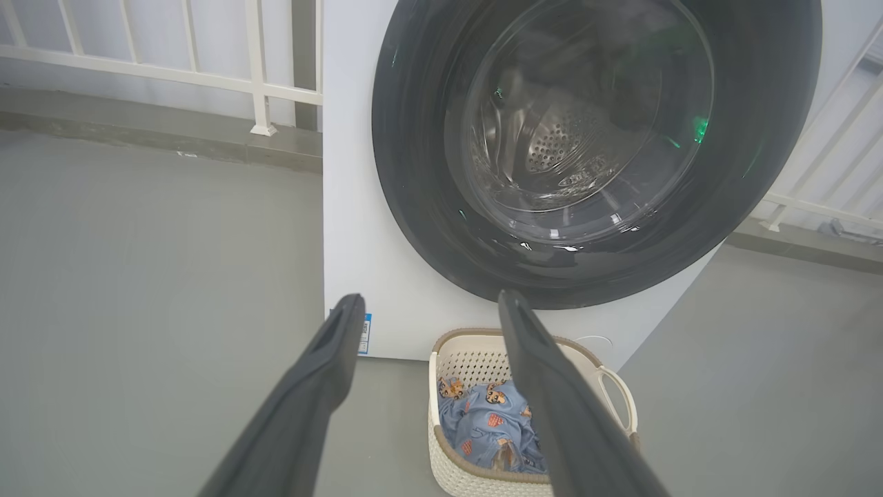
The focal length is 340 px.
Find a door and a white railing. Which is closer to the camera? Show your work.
Door: pixel (414, 172), depth ≈ 38.3 cm
White railing: pixel (254, 70), depth ≈ 101.4 cm
Comparison: 38.3 < 101.4
Closer to the camera: door
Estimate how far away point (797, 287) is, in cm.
123.3
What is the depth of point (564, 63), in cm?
40.4
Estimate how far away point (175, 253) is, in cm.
72.7
